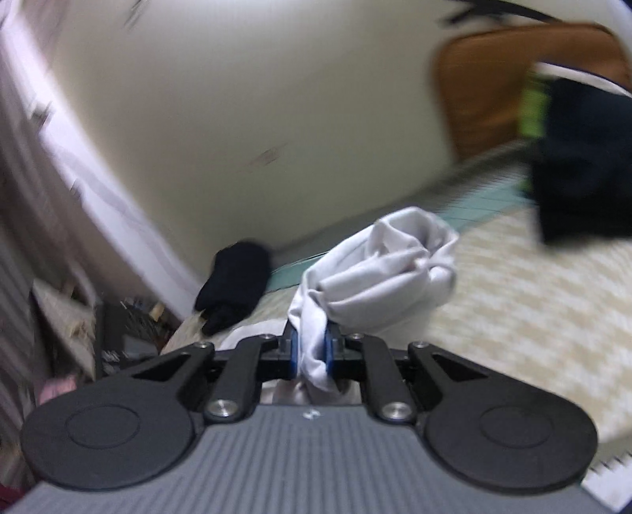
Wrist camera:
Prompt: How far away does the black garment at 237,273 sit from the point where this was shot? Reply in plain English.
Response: The range from the camera to the black garment at 237,273 is 22.1 inches.

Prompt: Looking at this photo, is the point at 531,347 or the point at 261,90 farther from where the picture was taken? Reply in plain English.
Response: Between the point at 531,347 and the point at 261,90, the object deeper in the scene is the point at 261,90.

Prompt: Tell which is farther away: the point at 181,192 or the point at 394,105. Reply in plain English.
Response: Of the point at 181,192 and the point at 394,105, the one farther from the camera is the point at 181,192.

